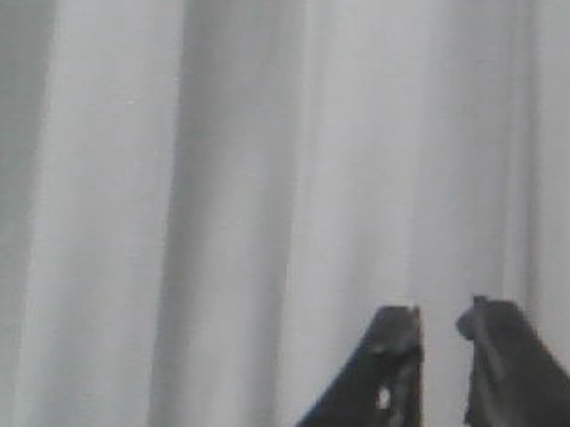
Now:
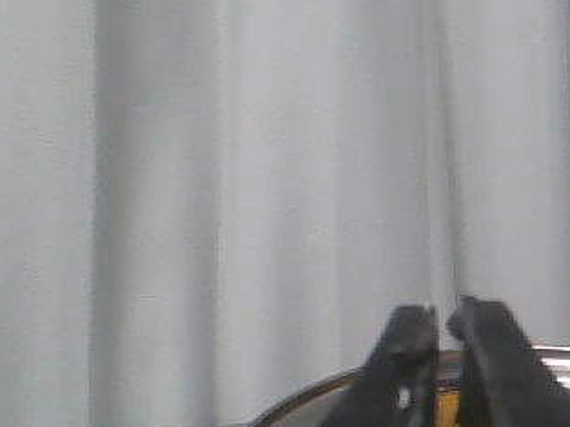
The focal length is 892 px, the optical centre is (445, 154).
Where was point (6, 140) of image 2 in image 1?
[80, 153]
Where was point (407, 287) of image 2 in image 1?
hidden
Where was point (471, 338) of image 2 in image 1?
on the gripper
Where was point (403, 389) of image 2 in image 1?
on the gripper
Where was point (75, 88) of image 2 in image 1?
[151, 103]
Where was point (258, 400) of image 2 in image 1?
out of view
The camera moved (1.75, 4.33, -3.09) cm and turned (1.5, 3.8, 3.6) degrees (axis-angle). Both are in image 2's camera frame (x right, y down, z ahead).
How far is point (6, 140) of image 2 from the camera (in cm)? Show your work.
In image 1: (80, 153)
Lens distortion: small
With the camera's turn undone = (80, 153) rotated by (-1.5, -3.8, -3.6) degrees = (10, 202)
Shift in y = 202 - 140 = 62 px
Pixels from centre = 202 - 154 = 48 px
Depth = (focal length * move down - pixels from centre * move ahead) / shift = (892 * 4.33 - 48 * (-3.09)) / 62 = (3862.36 - (-148.32)) / 62 = 4010.68 / 62 = 64.7 cm
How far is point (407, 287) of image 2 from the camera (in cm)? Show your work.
In image 1: hidden, so can't triangulate
Estimated depth ≈ 74.5 cm
